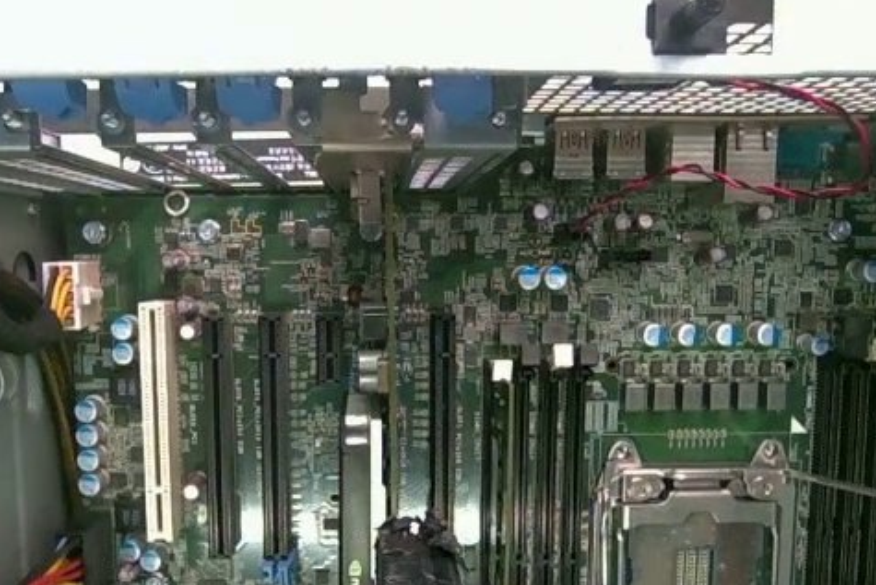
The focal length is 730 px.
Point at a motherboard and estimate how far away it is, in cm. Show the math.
Position in the image: (589, 399)
Edge pixels: (79, 396), (820, 414)
Span in the image = sqrt((820 - 79)^2 + (414 - 396)^2) = 741 px
Real span ≈ 27.5 cm
Depth = focal length * real span / span in the image = 730 * 27.5 / 741 = 27.1 cm
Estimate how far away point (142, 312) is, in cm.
25.1
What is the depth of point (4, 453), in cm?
23.2
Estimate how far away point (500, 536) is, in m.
0.27
